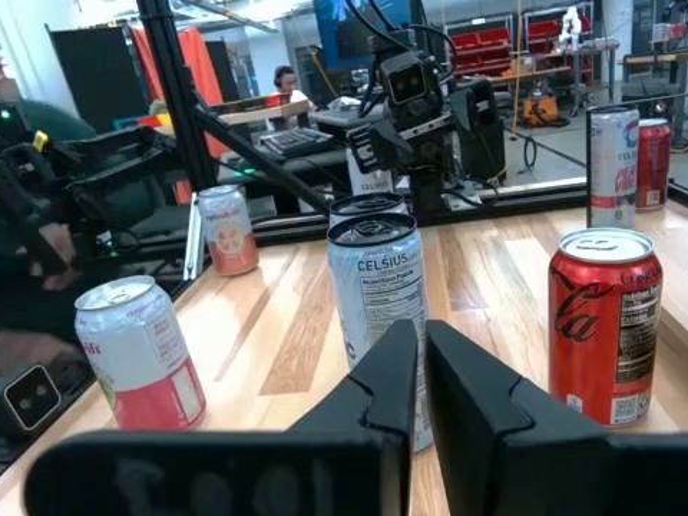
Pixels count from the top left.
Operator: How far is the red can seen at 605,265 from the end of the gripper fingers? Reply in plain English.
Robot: My estimate: 20.1 cm.
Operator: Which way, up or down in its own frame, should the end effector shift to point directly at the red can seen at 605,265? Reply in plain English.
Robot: Shift down.
